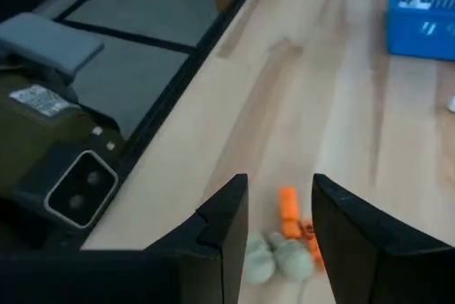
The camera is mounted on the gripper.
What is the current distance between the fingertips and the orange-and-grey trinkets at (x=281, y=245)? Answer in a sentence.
The distance separating the orange-and-grey trinkets at (x=281, y=245) from the fingertips is 8.8 cm.

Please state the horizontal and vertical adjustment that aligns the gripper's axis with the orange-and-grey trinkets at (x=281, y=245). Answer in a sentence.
In gripper coordinates, pointing the fingers straight at the orange-and-grey trinkets at (x=281, y=245) calls for a shift of 0.4 cm right and 7.0 cm down.

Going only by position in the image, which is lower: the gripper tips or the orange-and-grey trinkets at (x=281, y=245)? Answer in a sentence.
In the image, the orange-and-grey trinkets at (x=281, y=245) appears lower than the gripper tips.

